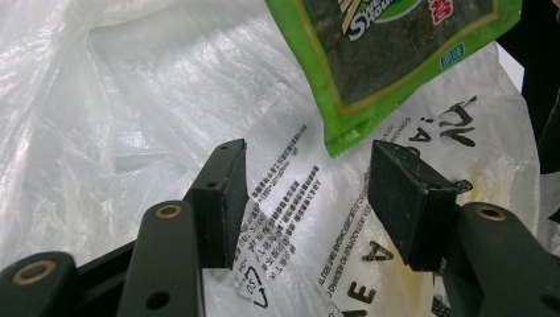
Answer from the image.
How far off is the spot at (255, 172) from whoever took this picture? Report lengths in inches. 5.9 inches
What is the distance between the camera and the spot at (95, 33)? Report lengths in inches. 5.7 inches
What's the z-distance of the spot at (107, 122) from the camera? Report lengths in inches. 5.1 inches
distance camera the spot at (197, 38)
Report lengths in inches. 6.8 inches
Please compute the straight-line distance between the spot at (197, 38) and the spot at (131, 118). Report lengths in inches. 2.7 inches
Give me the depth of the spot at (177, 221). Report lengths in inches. 2.6 inches
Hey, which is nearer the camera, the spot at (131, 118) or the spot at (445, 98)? the spot at (131, 118)
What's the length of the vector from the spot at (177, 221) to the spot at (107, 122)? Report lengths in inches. 3.5 inches
